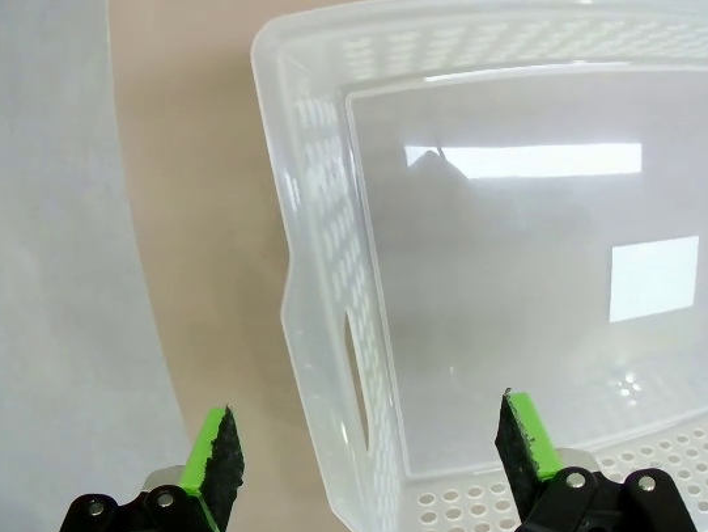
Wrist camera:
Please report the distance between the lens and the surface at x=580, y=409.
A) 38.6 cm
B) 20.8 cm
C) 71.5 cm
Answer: B) 20.8 cm
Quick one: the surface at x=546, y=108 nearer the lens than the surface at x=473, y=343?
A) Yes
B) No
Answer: A) Yes
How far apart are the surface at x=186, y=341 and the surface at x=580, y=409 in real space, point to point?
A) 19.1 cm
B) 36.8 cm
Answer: A) 19.1 cm
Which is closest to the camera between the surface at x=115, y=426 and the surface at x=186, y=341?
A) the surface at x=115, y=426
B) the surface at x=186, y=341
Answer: B) the surface at x=186, y=341
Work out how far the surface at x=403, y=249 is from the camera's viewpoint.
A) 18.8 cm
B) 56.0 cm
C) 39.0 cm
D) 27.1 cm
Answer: A) 18.8 cm
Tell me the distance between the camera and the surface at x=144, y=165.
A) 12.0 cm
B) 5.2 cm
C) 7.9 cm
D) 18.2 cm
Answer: D) 18.2 cm
